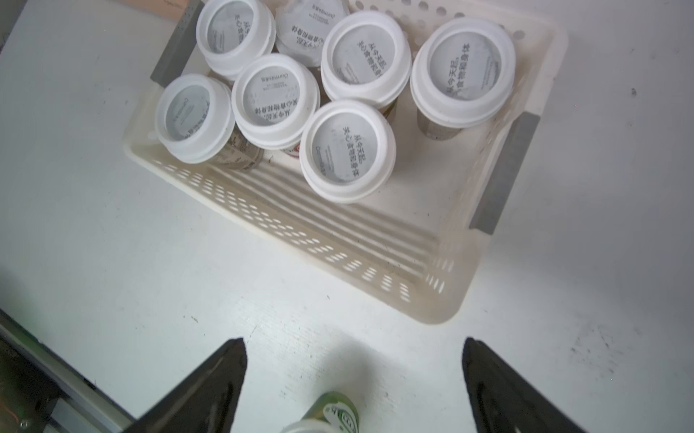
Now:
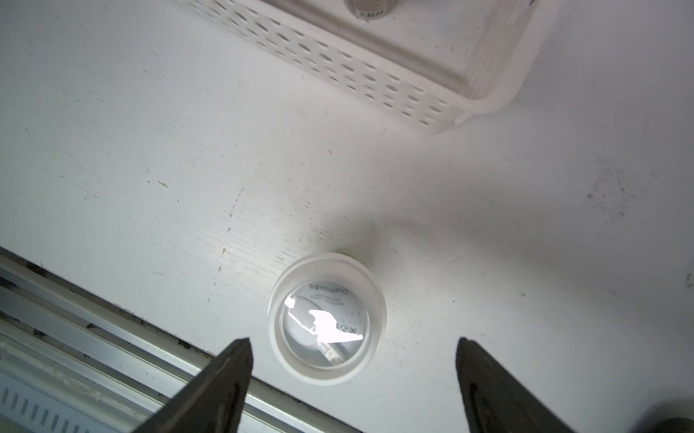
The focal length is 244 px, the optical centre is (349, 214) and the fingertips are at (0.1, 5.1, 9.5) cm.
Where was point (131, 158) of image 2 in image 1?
[173, 297]
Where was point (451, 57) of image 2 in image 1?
[427, 222]
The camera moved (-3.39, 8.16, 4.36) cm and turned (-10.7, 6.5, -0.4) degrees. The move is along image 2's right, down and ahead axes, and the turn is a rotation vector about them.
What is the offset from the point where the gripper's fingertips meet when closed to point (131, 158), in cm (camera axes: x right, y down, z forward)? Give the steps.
In image 1: (173, 297)
Lens distortion: small, but non-square pixels can throw off triangulation
Estimated depth ≈ 21.8 cm
Right of the camera ≈ -19.6 cm
Down from the camera ≈ -4.7 cm
Offset = (right, down, depth) − fingertips = (-19.6, -4.7, 21.8) − (0.1, 5.1, 9.5) = (-19.7, -9.8, 12.3) cm
Between the fingers? no
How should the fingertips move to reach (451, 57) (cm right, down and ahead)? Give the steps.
In image 1: (427, 222)
Lens distortion: small, but non-square pixels can throw off triangulation
Estimated depth ≈ 19.8 cm
Right of the camera ≈ 8.3 cm
Down from the camera ≈ -11.9 cm
Offset = (right, down, depth) − fingertips = (8.3, -11.9, 19.8) − (0.1, 5.1, 9.5) = (8.2, -17.0, 10.3) cm
Between the fingers? no
